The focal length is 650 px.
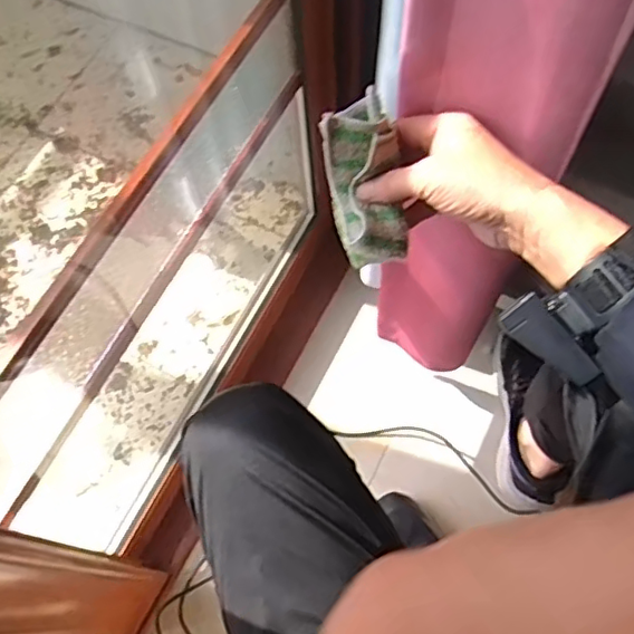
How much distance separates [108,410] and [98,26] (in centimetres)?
81.2

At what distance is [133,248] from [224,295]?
191mm

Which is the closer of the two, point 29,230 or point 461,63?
point 461,63

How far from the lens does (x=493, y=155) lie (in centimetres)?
43.0

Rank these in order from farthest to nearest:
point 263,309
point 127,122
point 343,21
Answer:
point 127,122
point 263,309
point 343,21

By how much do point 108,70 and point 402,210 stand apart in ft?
3.34

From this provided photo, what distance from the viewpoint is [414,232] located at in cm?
63.7

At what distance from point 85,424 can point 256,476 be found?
58.3cm

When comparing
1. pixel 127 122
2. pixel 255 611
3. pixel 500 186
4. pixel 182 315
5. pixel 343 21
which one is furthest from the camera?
pixel 127 122

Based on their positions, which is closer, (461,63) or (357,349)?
(461,63)

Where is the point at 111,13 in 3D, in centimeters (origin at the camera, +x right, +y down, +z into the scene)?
(-42.2, -62.1, 134.2)

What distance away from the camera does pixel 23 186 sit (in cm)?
118.5

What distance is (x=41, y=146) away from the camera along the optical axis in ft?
4.02

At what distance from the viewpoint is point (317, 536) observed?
0.48 m

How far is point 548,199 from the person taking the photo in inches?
15.98

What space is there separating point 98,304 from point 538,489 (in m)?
0.73

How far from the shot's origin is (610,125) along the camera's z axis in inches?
24.43

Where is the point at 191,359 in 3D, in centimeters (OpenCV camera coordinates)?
(-20.1, 6.9, 104.5)

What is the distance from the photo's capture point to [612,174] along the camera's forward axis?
70.1 cm

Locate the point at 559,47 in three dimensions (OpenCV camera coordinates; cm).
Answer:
(14.0, -15.6, 37.8)

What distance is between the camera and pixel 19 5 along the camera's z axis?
1344 mm

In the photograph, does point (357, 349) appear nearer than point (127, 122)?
Yes

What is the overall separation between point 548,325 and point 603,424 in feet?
0.29
